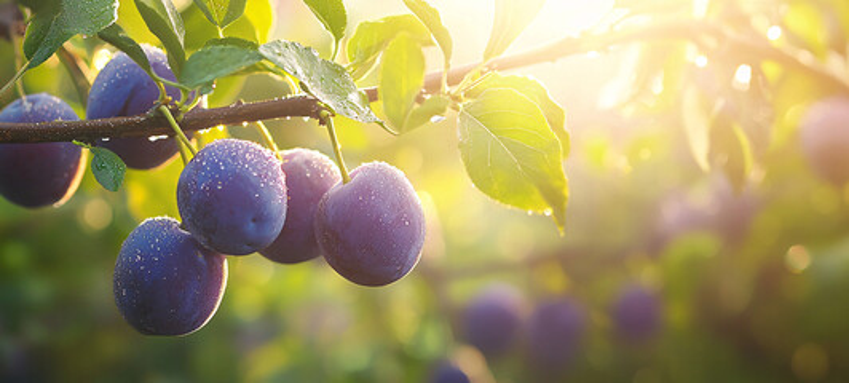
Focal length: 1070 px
**Report the longest visible dimension of the green leaf seen at (513,152).
(A) 1.4 cm
(B) 0.7 cm
(C) 2.9 cm
(D) 6.1 cm**
D

**Is the plum seen at (371,225)'s width bigger than 10 cm?
(A) No
(B) Yes**
A

**Could you tell me the width of the green leaf seen at (513,152)?
(A) 3.7 cm
(B) 6.8 cm**
A

**Work out how long the plum stem seen at (335,144) is.
(A) 2.9 cm
(B) 1.6 cm**
A

**How distant is the cluster of plums seen at (264,225) from the plum seen at (371,225)?
(A) 9.0 cm
(B) 2.0 cm
(C) 1.0 cm
(D) 4.3 cm**
D

**So how far is the green leaf seen at (513,152) from the plum stem seen at (335,144)?
(A) 3.6 cm
(B) 7.0 cm
(C) 1.8 cm**
B

**I'd like the real length of the cluster of plums seen at (264,225), please.
(A) 6.1 cm
(B) 12.2 cm**
B

